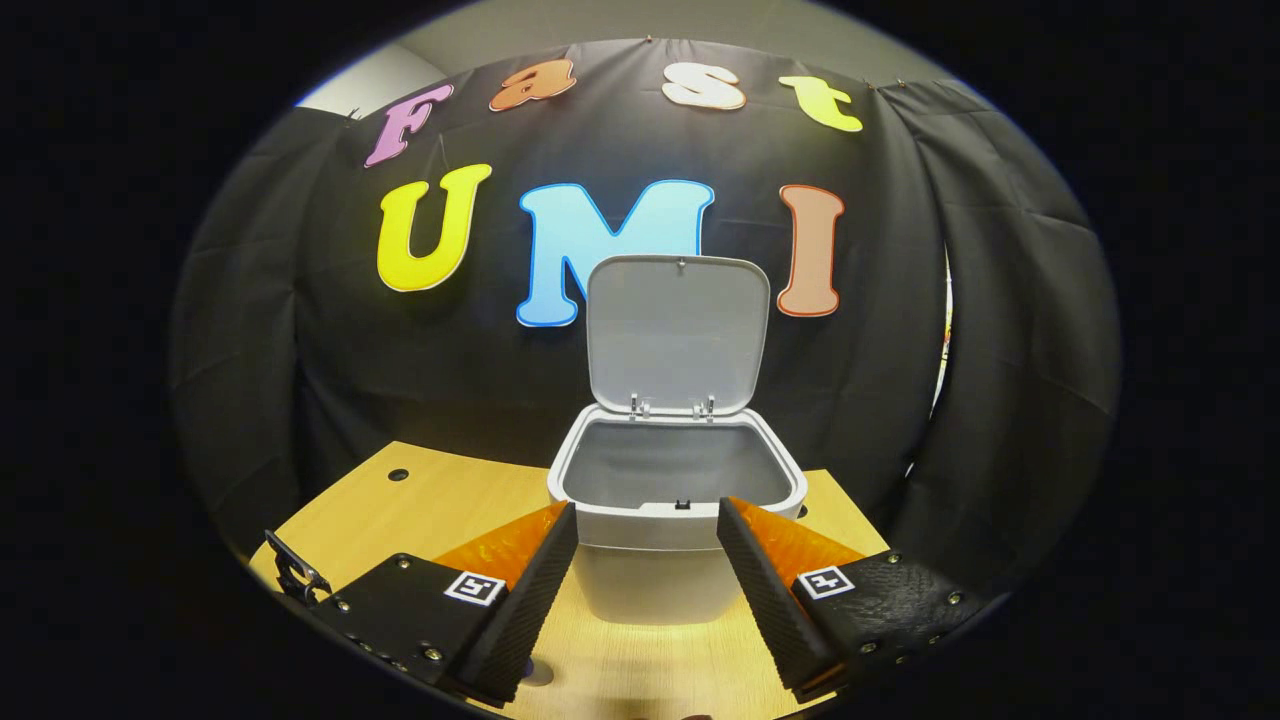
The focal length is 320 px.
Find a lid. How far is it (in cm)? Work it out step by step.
Position in the image: (677, 306)
Edge pixels: (587, 332), (764, 338)
Size in pixels = √((764 − 587)² + (338 − 332)²) = 177 px
Physical size ≈ 19.1 cm
Depth = focal length × physical size / size in pixels = 320 × 19.1 / 177 = 34.5 cm
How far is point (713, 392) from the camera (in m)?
0.358
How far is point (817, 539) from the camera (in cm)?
9.4
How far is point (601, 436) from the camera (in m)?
0.375
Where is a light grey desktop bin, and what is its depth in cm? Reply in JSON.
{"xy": [668, 448], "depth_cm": 38.6}
